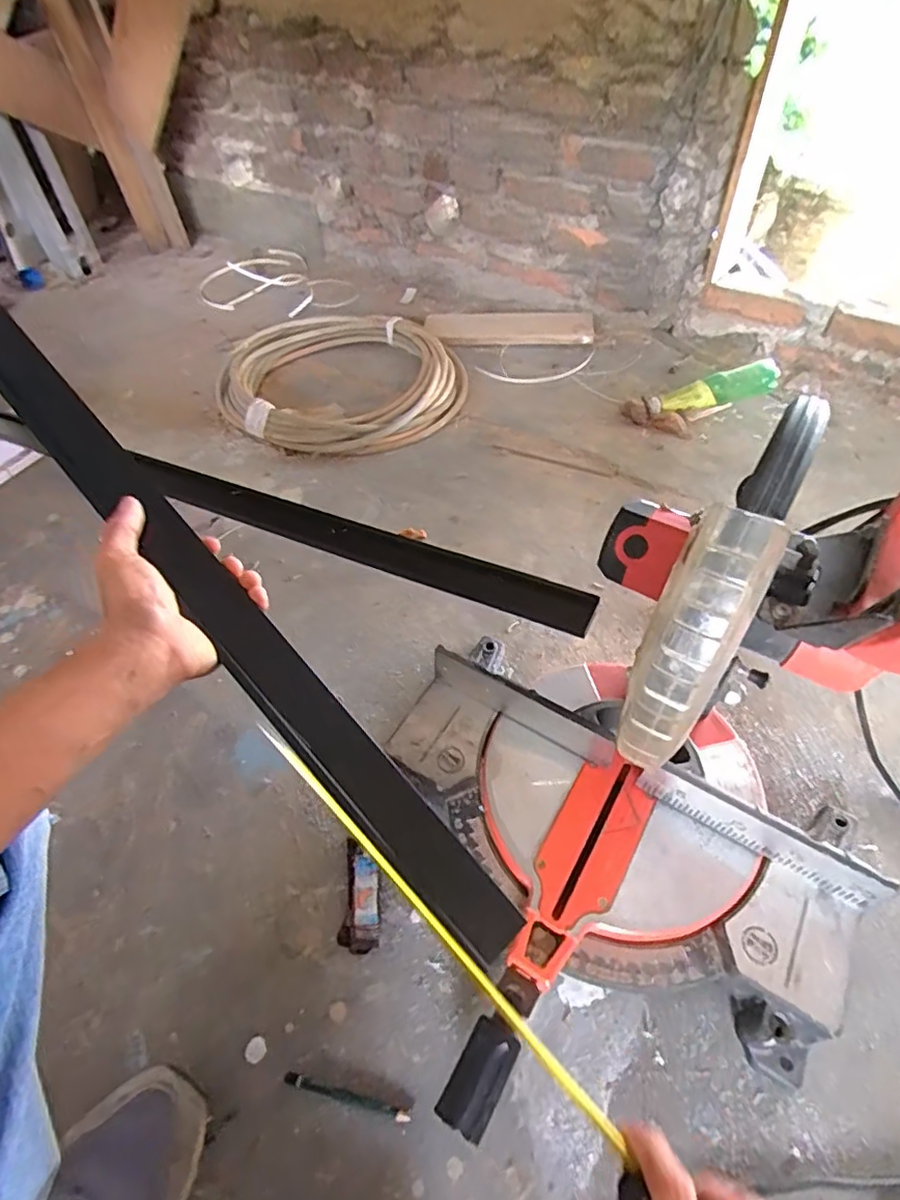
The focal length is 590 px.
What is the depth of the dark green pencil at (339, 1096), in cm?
49.3
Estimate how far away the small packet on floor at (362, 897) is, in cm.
58.7
